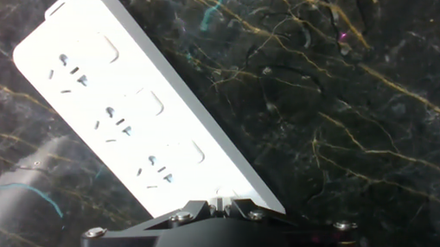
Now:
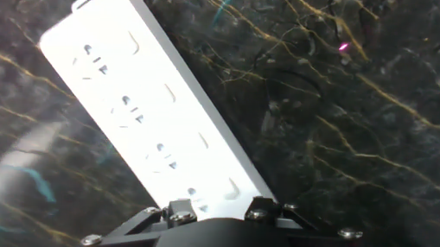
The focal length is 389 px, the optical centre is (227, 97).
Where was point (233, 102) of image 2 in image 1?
[228, 104]
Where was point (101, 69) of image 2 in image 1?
[80, 80]
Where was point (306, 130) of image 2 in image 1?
[309, 129]
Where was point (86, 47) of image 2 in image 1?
[62, 56]
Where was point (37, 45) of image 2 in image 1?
[12, 59]
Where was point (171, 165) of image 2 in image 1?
[166, 178]
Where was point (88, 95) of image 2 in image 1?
[69, 109]
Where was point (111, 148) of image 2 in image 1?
[101, 163]
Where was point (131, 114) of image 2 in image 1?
[118, 126]
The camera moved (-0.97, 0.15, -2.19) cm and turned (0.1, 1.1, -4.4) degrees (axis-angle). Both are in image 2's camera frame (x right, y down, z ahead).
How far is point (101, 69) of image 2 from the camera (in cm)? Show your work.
Match in image 1: (80, 80)
Lens distortion: small
With the camera's turn undone = (80, 80) rotated by (-0.1, -1.1, 4.4) degrees = (73, 69)
Shift in x = 73 - 101 = -28 px
Pixels from centre = 73 - 227 = -154 px
Depth = (focal length · move right - pixels from centre · move ahead) / shift = (389 · (-0.97) - (-154) · (-2.19)) / (-28) = (-377.33 - 337.26) / (-28) = -714.59 / (-28) = 25.5 cm
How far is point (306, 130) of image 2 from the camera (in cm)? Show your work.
Match in image 1: (309, 129)
Lens distortion: small
With the camera's turn undone = (309, 129) rotated by (-0.1, -1.1, 4.4) degrees = (299, 135)
Shift in x = 299 - 306 = -7 px, too small to triangulate
Estimated depth ≈ 29.2 cm
